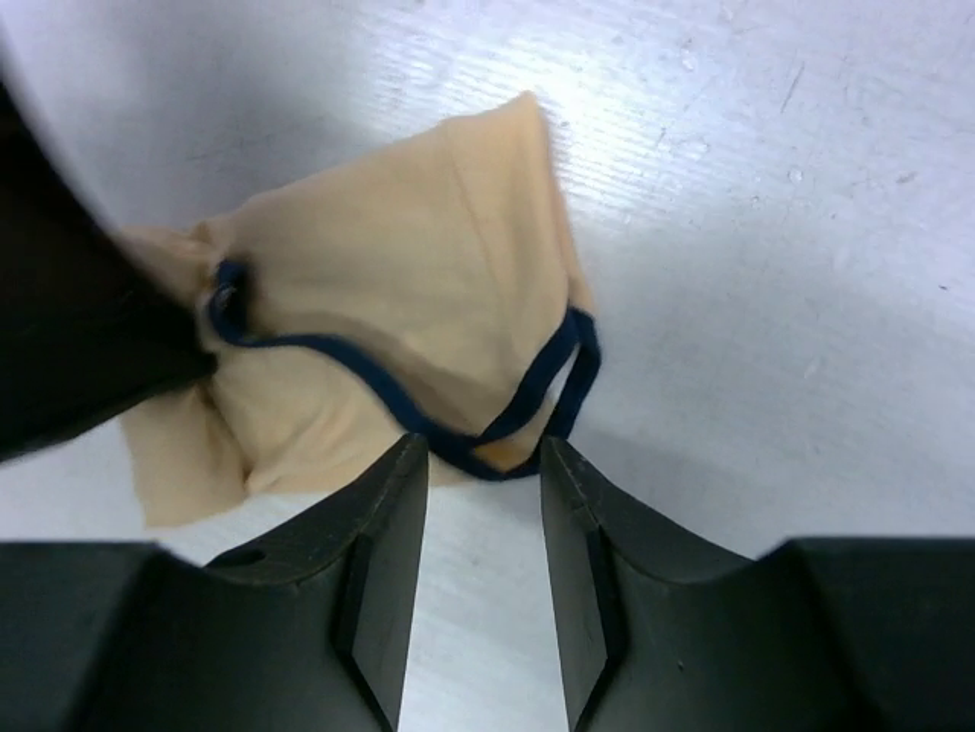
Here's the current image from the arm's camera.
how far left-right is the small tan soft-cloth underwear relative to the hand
Left: 1.4 cm.
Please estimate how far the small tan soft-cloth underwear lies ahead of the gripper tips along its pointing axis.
5.3 cm.
